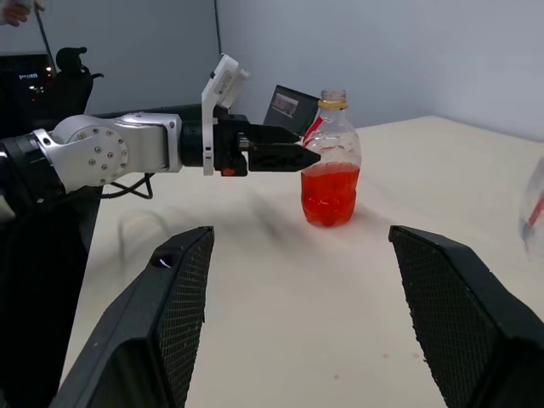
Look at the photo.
how far away is the surface at 297,314 from the camera in this shot
Measure in mm. Leave out the unit.
=> 282
Which is the more faraway one, the surface at 52,150 or the bottle located at 331,166?
=> bottle located at 331,166
Which would the camera see as farther away: the surface at 269,185 or the surface at 112,162?
=> surface at 269,185
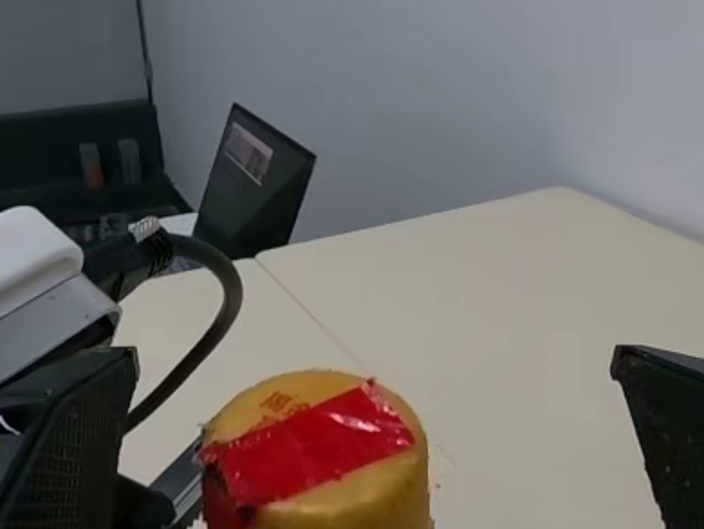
how far away is the yellow cap located at 316,499 from the camera in this shot
Measure in mm. Leave out the unit.
=> 84
Which is the more faraway one, the surface at 251,116 or the surface at 89,390?
=> surface at 251,116
Which would the camera see as farther away: the surface at 17,269 or the surface at 685,380?
=> surface at 17,269
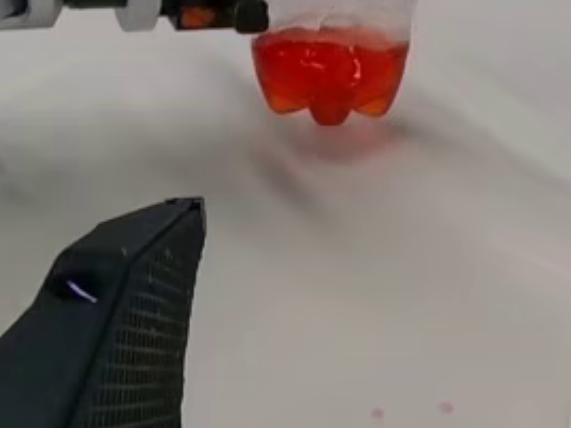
how far away is the surface at 388,388 from the camera in this shot
Measure in mm. Leave out the unit.
=> 270
Which is the more faraway one, the surface at 173,401 or the upright bottle located at 335,69?
=> upright bottle located at 335,69
Which would the camera see as farther away: the surface at 397,1 or the surface at 446,101?
=> surface at 446,101
